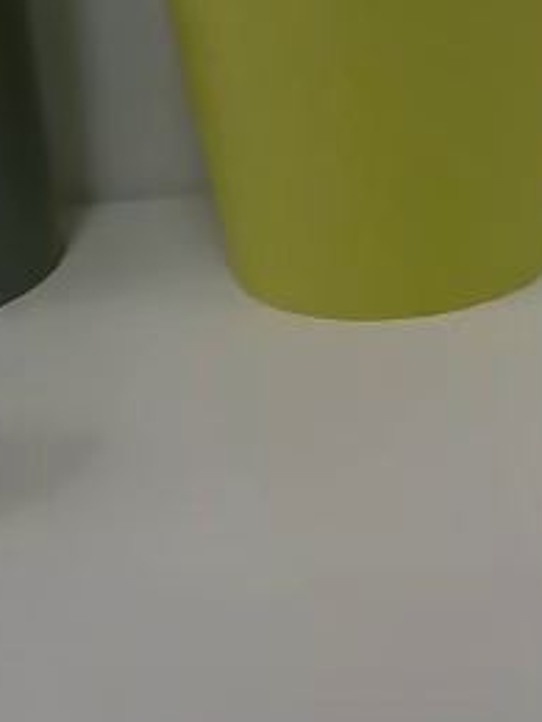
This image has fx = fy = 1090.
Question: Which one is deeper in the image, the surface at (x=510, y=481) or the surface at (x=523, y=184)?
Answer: the surface at (x=523, y=184)

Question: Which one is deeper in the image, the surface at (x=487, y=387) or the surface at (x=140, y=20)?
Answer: the surface at (x=140, y=20)

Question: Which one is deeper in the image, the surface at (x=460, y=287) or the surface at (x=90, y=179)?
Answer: the surface at (x=90, y=179)

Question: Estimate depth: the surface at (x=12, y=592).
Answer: around 334 millimeters

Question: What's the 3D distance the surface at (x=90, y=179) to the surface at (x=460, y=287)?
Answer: around 275 millimeters

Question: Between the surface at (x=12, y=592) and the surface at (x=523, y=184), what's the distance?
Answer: around 268 millimeters

